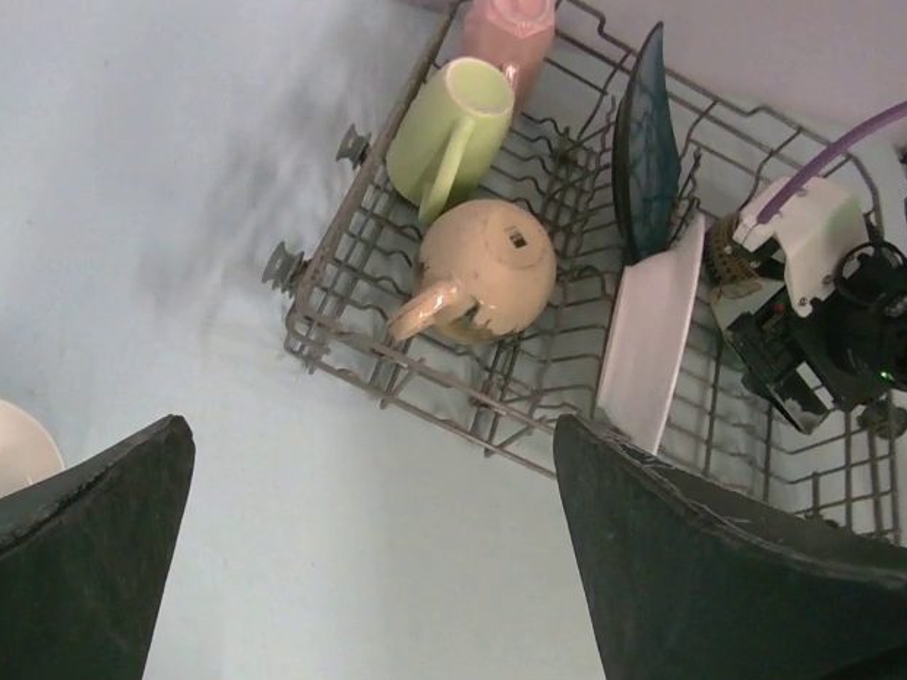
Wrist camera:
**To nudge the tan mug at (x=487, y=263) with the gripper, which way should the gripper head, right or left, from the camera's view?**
right

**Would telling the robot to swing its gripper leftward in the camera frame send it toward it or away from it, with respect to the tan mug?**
away from it

